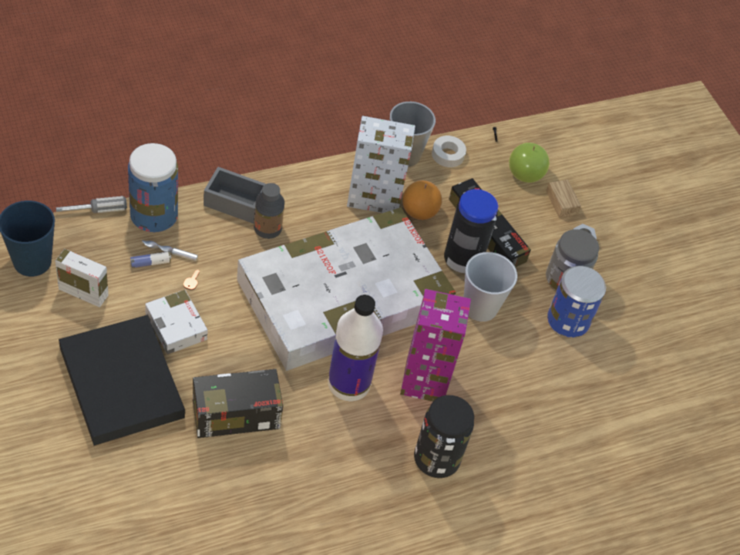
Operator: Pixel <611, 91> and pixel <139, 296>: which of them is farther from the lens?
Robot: Of pixel <611, 91> and pixel <139, 296>, the camera is farther from pixel <611, 91>.
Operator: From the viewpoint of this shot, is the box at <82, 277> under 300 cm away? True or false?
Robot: True
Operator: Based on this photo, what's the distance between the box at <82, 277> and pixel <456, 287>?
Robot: The distance from the box at <82, 277> to pixel <456, 287> is 62 cm.
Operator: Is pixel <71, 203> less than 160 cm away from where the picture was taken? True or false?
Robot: False
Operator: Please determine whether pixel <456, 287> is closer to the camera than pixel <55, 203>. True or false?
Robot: True
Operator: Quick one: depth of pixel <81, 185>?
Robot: Measured from the camera, pixel <81, 185> is 315 cm away.
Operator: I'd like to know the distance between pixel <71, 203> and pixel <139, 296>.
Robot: The 3D distance between pixel <71, 203> and pixel <139, 296> comes to 109 cm.
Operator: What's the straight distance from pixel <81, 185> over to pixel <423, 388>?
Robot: The vector from pixel <81, 185> to pixel <423, 388> has a length of 144 cm.
